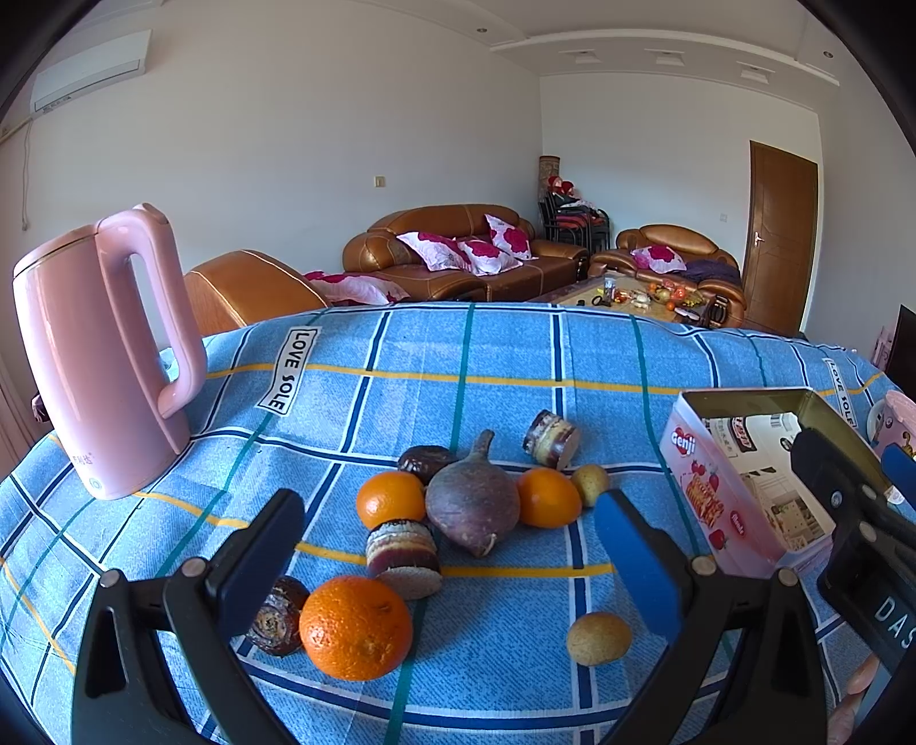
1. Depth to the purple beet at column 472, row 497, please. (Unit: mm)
155
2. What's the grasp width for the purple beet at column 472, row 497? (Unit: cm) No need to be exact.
4
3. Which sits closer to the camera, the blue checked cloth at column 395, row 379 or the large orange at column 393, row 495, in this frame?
large orange
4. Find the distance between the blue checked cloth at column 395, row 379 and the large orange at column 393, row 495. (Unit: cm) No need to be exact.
13
